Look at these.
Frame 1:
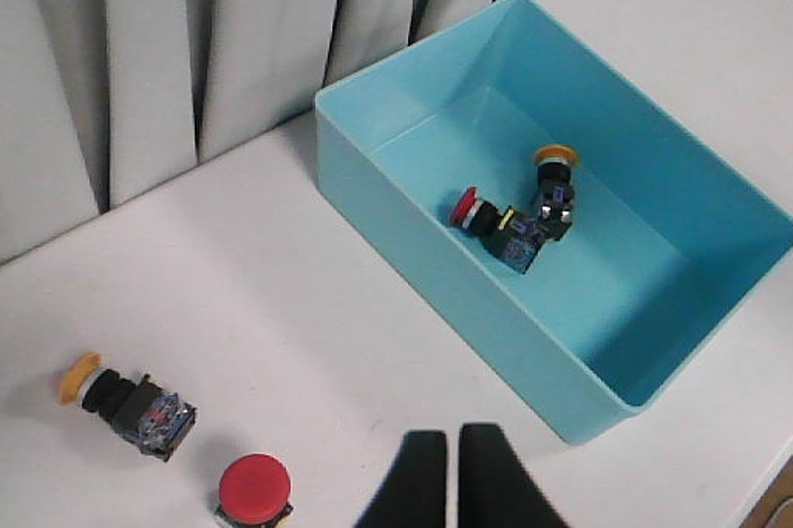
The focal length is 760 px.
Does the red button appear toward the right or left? Left.
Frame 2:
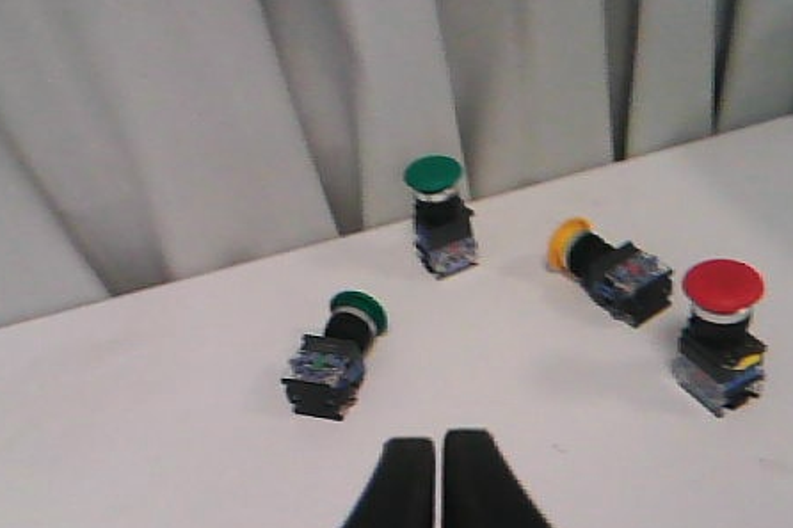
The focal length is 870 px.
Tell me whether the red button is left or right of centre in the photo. Right.
